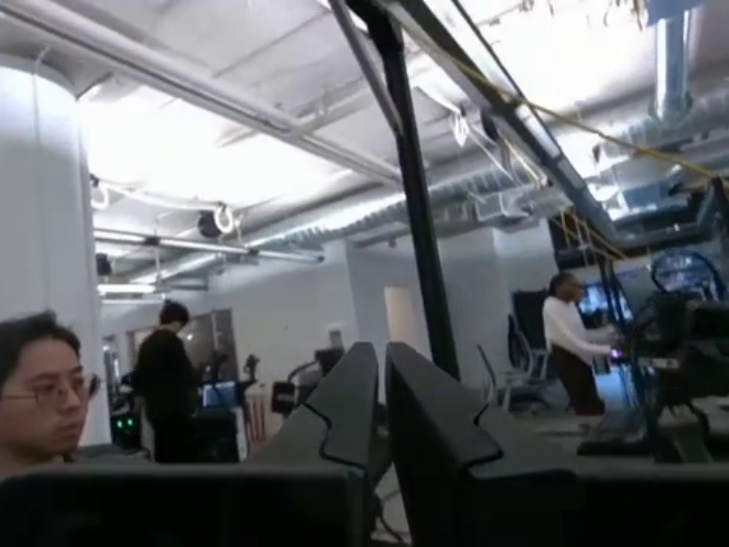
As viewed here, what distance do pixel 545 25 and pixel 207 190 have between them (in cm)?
313.5

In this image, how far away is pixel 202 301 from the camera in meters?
5.471

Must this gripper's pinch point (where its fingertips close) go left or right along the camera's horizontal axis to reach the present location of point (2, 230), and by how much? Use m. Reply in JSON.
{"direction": "left", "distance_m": 1.816}

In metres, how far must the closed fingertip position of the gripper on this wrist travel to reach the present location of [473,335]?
5.199

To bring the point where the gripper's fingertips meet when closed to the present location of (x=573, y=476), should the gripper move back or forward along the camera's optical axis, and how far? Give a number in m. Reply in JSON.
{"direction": "back", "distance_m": 0.067}

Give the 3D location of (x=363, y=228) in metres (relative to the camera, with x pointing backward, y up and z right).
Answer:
(-5.520, 0.497, -0.019)

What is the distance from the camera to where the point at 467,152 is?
4669mm

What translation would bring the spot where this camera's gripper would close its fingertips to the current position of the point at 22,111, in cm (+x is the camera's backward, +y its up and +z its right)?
(-237.3, 86.8, -180.3)

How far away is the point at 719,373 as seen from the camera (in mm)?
611

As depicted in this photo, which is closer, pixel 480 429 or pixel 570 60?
pixel 480 429

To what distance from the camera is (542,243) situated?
5149 millimetres

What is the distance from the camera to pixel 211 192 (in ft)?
15.271

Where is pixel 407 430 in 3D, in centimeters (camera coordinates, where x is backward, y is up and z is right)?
(-8.8, -2.8, 0.8)

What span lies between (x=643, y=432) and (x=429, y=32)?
4.850ft

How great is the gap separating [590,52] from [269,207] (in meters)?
3.298

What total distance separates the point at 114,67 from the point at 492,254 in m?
3.894

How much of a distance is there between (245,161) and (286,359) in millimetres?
2253

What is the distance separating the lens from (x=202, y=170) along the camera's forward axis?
4.201 meters

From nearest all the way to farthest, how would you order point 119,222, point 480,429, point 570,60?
point 480,429, point 570,60, point 119,222

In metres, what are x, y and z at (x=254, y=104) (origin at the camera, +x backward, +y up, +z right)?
(-3.248, 1.125, -0.737)

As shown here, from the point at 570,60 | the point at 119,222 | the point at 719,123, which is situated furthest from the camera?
the point at 119,222

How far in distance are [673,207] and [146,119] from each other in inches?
190.48

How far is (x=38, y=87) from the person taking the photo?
8.505 ft

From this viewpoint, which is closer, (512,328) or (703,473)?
(703,473)

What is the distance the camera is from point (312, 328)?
5.442 meters

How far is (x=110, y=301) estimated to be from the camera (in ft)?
16.877

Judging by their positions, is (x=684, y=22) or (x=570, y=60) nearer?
(x=684, y=22)
